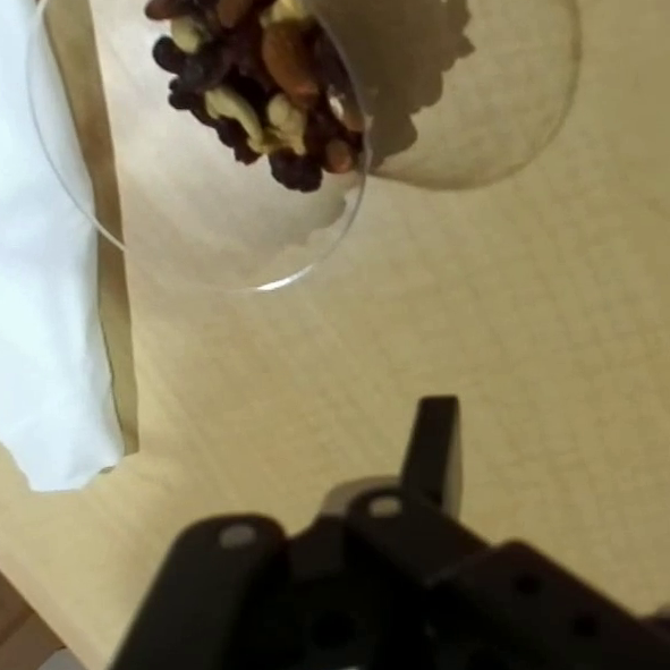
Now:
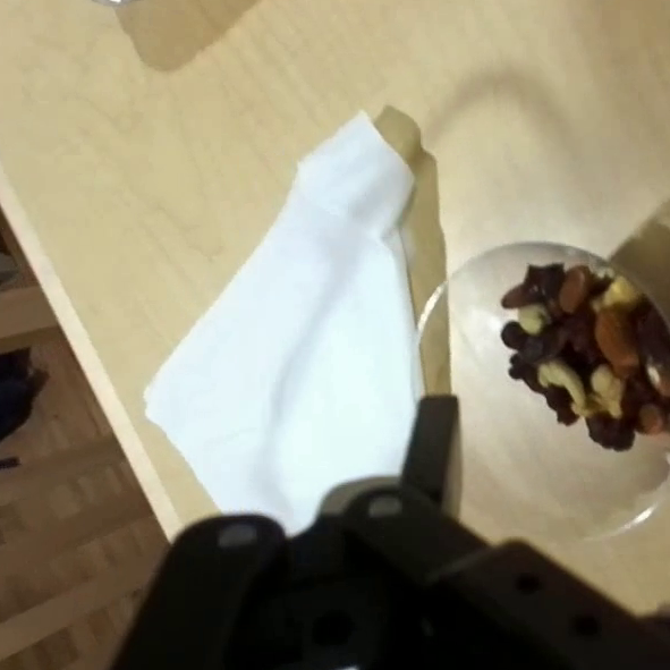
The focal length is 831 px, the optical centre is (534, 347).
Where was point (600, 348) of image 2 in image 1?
[270, 73]
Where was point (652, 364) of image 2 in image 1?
[334, 94]
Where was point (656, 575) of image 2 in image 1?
[358, 320]
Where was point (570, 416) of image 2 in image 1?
[249, 154]
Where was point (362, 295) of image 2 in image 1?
out of view
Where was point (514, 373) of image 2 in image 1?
[176, 101]
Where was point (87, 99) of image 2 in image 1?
out of view
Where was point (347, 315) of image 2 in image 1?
out of view
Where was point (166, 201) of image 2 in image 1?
out of view
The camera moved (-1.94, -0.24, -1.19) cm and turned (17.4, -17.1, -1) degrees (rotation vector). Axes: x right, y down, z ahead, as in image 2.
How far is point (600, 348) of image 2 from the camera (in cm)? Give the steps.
Same point in image 1: (270, 73)
Lens distortion: small
Without the rotation = (270, 73) rotated by (-17.4, 17.1, 1) degrees = (537, 340)
Disparity in x = 537 - 600 = -63 px
Pixels from centre = 537 - 534 = 3 px
Depth = (focal length · move right - pixels from centre · move ahead) / disparity = (831 · (-1.94) - 3 · (-1.19)) / (-63) = (-1612.14 - (-3.57)) / (-63) = -1608.57 / (-63) = 25.5 cm
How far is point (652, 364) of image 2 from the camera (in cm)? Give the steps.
Same point in image 1: (334, 94)
Lens distortion: small
Without the rotation = (334, 94) rotated by (-17.4, 17.1, 1) degrees = (593, 357)
Disparity in x = 593 - 652 = -59 px
Pixels from centre = 593 - 534 = 59 px
Depth = (focal length · move right - pixels from centre · move ahead) / disparity = (831 · (-1.94) - 59 · (-1.19)) / (-59) = (-1612.14 - (-70.21)) / (-59) = -1541.93 / (-59) = 26.1 cm
